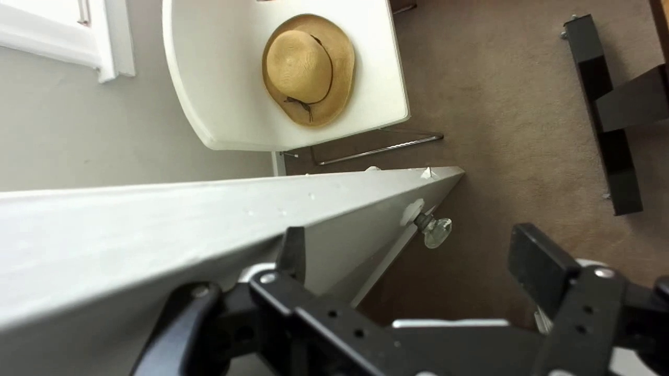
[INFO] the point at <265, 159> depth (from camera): 156 cm
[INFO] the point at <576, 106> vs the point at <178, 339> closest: the point at <178, 339>
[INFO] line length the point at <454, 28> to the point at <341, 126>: 73 cm
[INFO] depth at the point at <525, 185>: 144 cm
